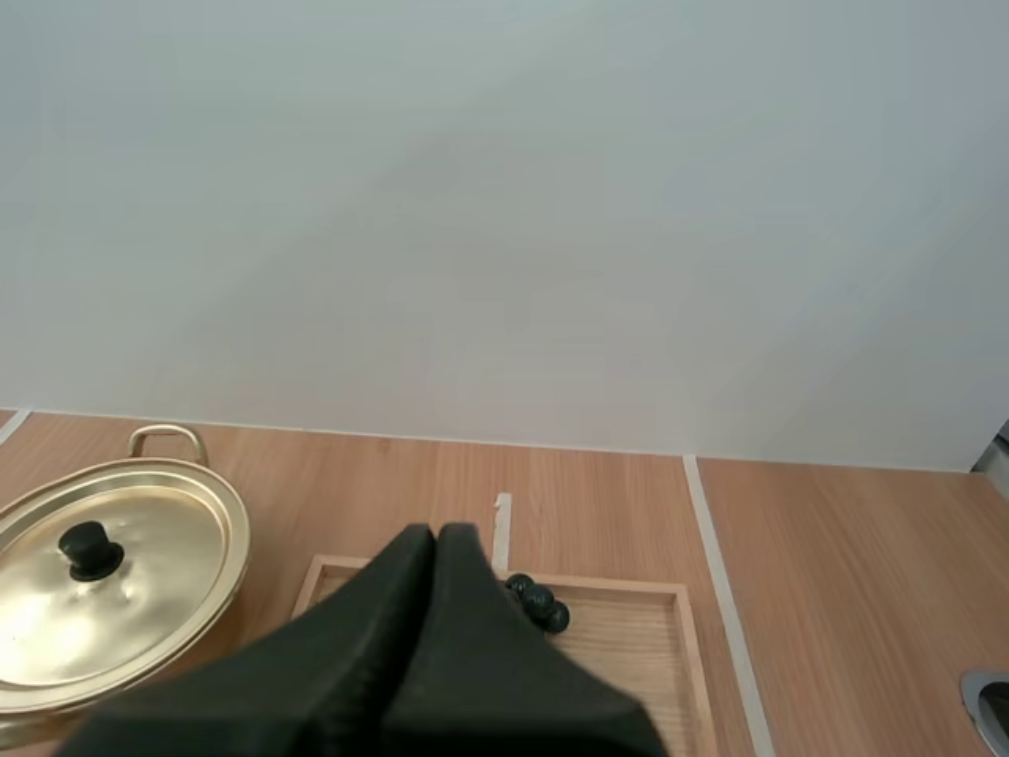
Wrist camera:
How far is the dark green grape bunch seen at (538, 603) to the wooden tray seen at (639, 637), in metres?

0.084

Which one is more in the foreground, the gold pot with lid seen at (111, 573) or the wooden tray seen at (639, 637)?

gold pot with lid

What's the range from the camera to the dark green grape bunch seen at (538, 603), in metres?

0.373

